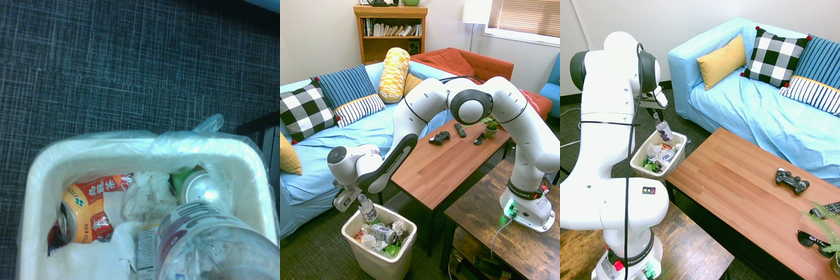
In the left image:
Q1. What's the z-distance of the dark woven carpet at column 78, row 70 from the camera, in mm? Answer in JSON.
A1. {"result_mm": 678}

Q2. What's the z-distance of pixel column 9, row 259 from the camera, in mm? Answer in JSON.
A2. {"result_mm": 626}

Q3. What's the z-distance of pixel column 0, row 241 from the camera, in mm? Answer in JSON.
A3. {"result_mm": 626}

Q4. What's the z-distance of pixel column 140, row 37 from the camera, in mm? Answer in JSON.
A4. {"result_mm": 714}

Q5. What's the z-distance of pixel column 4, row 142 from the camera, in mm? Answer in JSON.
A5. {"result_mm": 640}

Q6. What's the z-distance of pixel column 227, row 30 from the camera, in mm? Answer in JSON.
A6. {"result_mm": 756}

